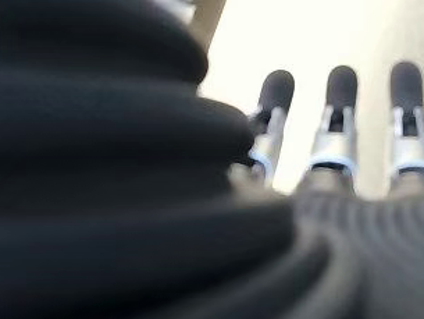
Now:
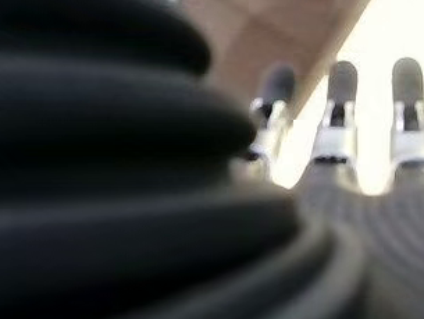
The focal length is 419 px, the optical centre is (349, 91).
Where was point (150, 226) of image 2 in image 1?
on the gripper
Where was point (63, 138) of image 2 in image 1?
on the gripper
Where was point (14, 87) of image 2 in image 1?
on the gripper
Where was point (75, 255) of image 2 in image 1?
on the gripper
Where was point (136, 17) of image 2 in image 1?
on the gripper
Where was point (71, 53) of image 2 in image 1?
on the gripper
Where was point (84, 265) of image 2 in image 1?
on the gripper
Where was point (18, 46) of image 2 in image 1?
on the gripper
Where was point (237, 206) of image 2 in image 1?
on the gripper
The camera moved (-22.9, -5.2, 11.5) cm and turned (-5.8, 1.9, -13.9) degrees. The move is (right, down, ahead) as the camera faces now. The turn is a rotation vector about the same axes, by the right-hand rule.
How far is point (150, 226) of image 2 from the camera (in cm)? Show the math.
In image 1: it moves with the camera, so can't triangulate
Estimated depth ~ 5.1 cm
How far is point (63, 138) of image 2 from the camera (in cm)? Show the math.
In image 1: it moves with the camera, so can't triangulate
Estimated depth ~ 4.9 cm
